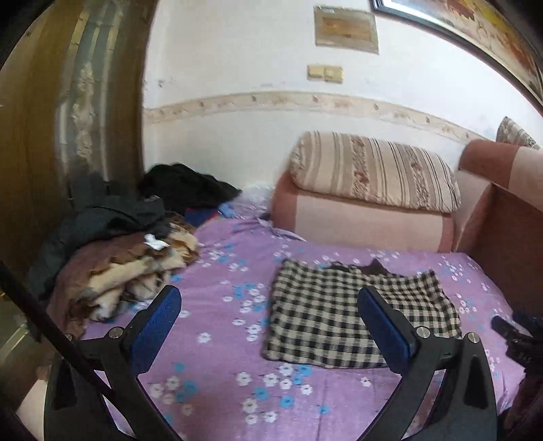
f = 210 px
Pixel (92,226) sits 33.9cm from the camera.
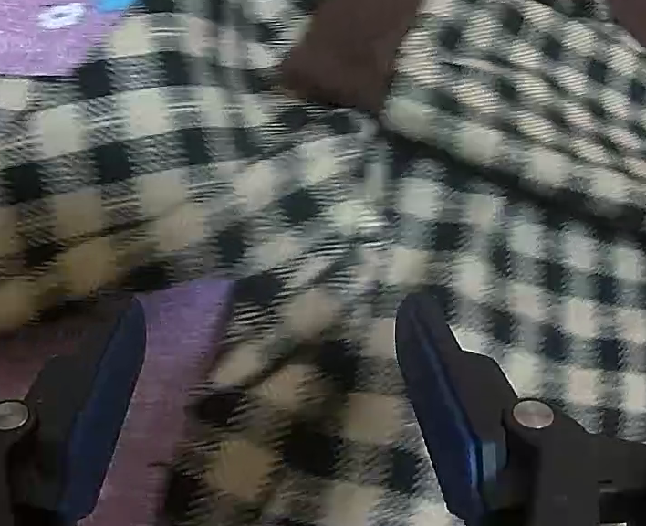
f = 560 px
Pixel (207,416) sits 14.9cm from the camera.
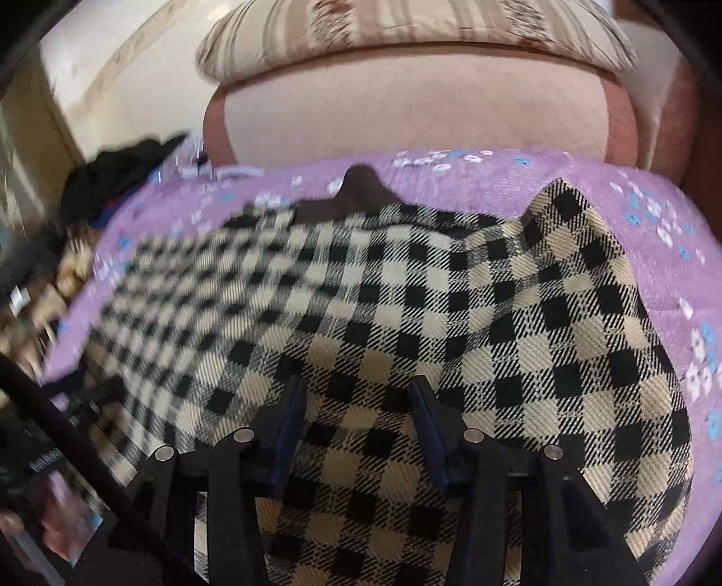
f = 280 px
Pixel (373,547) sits 8.1cm from the camera.
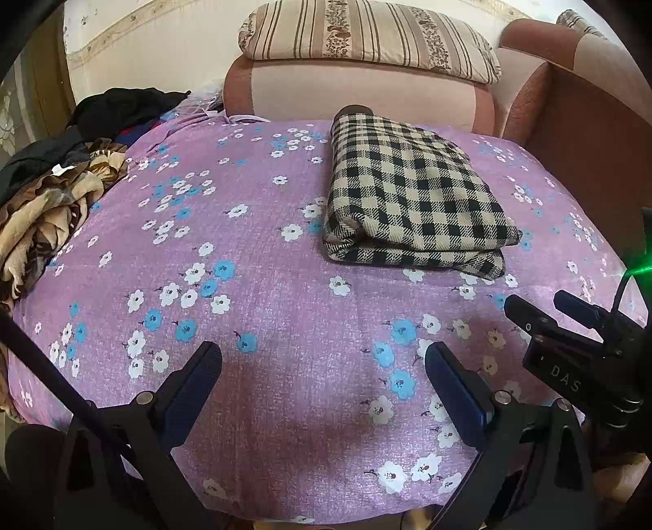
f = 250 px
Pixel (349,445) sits 13.8cm from the camera.
